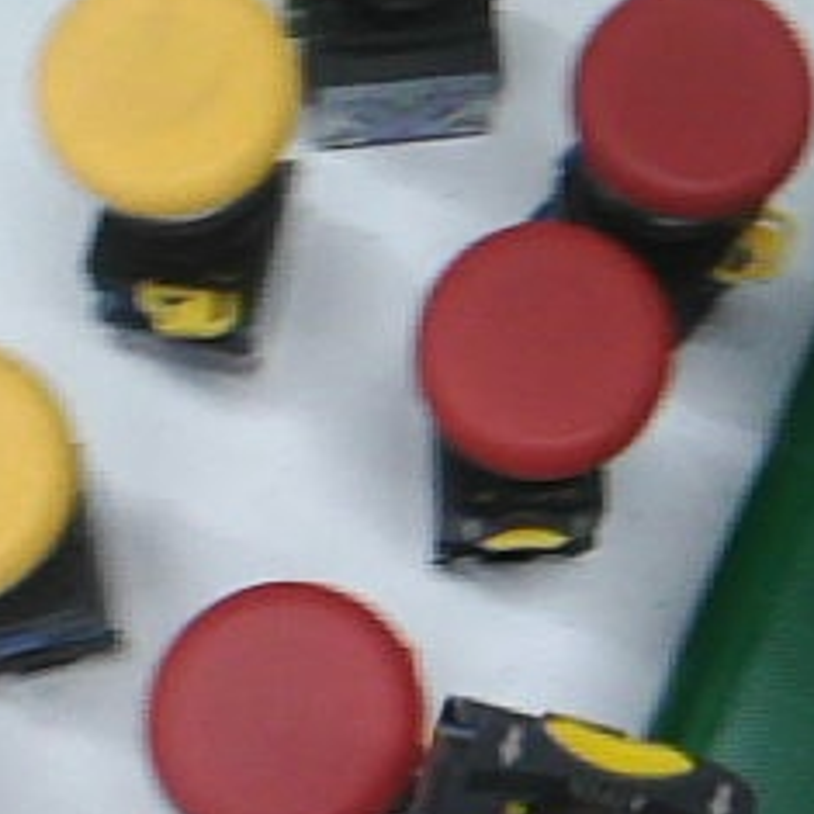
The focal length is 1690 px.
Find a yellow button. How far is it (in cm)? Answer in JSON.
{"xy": [171, 64], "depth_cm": 24.8}
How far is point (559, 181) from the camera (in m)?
0.301
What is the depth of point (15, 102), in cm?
32.4
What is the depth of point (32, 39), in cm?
32.6
